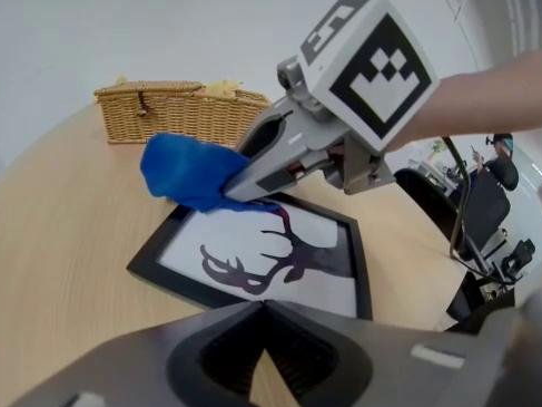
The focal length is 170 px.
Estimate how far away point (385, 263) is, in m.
0.186
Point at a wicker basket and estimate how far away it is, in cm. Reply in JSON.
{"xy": [177, 113], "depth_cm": 23.2}
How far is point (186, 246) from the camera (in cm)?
13.7
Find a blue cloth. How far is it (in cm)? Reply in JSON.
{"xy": [189, 170], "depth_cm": 13.6}
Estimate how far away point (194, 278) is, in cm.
12.1
